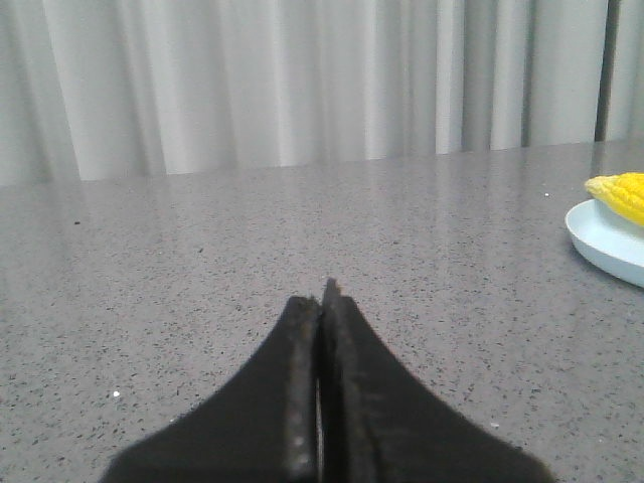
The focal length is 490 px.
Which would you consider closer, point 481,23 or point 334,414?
point 334,414

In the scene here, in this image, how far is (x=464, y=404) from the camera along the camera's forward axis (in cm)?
23.9

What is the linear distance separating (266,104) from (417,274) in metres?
0.44

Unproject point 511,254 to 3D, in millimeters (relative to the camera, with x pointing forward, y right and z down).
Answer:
(395, 151, 28)

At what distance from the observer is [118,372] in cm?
28.3

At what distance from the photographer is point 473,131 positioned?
77.4cm

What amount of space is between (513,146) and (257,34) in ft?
1.38

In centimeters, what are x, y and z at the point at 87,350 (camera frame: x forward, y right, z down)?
(30.7, -14.5, 8.1)

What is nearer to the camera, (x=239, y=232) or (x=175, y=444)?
(x=175, y=444)

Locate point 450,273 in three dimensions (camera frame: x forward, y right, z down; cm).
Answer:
(37.0, 9.6, 4.0)

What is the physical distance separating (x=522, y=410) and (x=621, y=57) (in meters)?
0.69

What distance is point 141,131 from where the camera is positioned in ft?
2.44

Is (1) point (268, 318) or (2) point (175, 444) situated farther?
(1) point (268, 318)

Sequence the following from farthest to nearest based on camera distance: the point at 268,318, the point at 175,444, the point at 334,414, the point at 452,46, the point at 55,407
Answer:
1. the point at 452,46
2. the point at 268,318
3. the point at 55,407
4. the point at 334,414
5. the point at 175,444

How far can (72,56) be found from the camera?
2.253ft

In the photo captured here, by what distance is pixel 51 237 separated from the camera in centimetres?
51.2

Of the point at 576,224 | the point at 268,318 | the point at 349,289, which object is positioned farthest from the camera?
the point at 576,224

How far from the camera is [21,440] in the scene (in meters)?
0.24

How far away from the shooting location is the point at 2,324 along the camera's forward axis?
13.63 inches

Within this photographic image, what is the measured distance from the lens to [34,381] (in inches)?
11.04

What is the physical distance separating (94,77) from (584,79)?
713 millimetres

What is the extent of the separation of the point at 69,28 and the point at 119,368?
0.57 m

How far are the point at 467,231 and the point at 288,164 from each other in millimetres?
369
